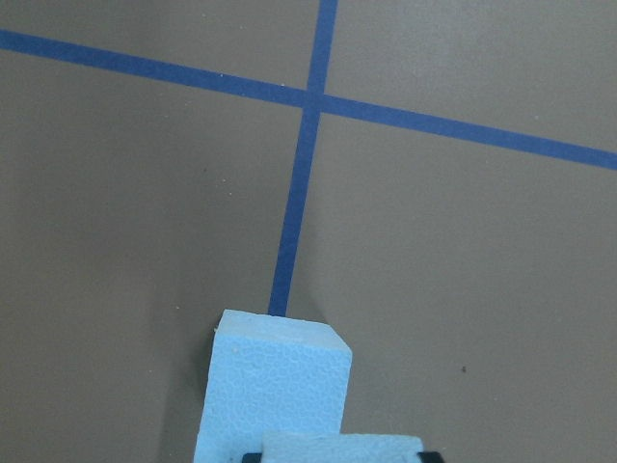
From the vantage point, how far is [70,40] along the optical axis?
0.235m

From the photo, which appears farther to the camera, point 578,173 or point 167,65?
point 578,173

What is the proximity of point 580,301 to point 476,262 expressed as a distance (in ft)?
0.227

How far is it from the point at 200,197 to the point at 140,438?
0.135 m

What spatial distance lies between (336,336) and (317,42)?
158mm

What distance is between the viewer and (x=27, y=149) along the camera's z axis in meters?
0.234

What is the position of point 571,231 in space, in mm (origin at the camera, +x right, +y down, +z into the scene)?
(155, -1, 264)

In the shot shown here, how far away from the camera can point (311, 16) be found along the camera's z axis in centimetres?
24.7

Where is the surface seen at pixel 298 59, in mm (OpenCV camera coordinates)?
(-6, -96, 247)

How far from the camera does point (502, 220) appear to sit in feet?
0.853

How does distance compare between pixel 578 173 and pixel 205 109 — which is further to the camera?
pixel 578 173

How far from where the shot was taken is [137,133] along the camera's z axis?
23.9 cm

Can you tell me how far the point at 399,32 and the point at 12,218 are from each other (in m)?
0.233

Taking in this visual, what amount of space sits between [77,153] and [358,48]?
0.532 feet

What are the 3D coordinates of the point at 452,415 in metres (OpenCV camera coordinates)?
(0.084, 0.105, 0.259)

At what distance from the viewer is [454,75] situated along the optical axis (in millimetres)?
256

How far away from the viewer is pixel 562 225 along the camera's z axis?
10.38 inches

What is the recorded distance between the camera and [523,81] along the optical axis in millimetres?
260

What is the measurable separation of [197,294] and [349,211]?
3.76 inches

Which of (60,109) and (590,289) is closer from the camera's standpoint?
(60,109)

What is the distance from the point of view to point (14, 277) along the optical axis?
234mm
